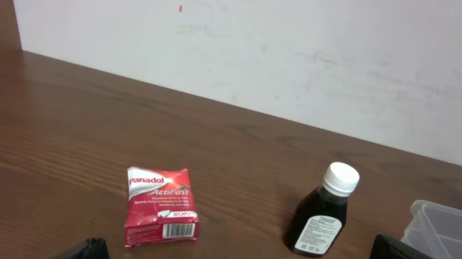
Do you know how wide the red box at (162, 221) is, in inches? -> 2.6
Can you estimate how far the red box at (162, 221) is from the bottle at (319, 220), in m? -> 0.155
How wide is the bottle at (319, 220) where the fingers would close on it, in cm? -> 4.6
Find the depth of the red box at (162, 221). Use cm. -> 26.5
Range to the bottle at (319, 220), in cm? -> 27.7
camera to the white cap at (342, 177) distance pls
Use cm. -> 25.5
